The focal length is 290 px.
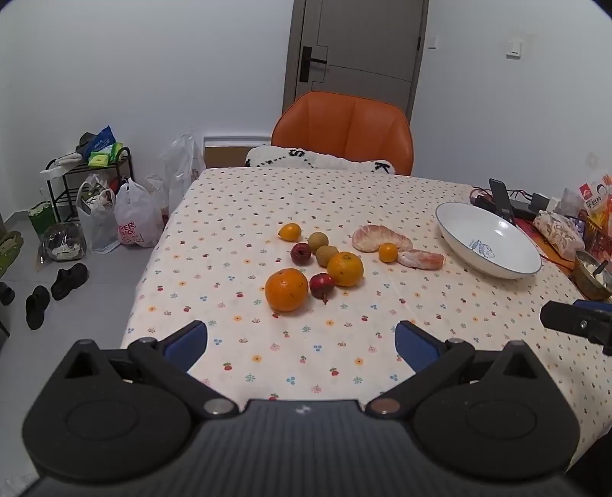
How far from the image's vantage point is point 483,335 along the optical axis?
263mm

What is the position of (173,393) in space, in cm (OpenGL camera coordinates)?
(-3.3, -3.6, -6.2)

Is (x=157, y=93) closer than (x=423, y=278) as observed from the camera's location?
No

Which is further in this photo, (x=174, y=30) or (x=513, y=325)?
(x=174, y=30)

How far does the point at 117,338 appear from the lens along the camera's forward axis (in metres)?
0.996

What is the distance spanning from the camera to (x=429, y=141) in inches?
60.93

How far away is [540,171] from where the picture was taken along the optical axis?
0.802 m

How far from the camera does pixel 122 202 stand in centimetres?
123.7

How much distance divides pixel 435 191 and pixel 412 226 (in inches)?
9.05

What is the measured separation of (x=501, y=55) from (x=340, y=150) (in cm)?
99.6

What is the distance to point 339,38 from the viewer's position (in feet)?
4.411

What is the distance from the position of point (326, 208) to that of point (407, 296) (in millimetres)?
213

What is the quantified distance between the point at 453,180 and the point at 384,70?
85.0cm

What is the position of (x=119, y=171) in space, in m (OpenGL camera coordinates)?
(-1.139, 0.522, -1.456)

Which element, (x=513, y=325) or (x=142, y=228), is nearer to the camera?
(x=513, y=325)

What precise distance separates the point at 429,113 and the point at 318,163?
1172mm

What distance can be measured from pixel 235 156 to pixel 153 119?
0.604 meters

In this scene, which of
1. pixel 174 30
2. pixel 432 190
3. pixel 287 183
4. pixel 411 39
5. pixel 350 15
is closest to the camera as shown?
pixel 287 183

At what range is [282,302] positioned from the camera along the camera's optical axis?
0.849ft

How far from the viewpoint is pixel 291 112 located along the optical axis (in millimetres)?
880

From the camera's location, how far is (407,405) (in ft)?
0.195

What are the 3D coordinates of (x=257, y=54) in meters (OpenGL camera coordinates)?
(-0.264, 1.182, -1.354)

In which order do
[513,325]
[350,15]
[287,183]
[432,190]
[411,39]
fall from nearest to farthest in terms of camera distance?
[513,325], [287,183], [432,190], [350,15], [411,39]
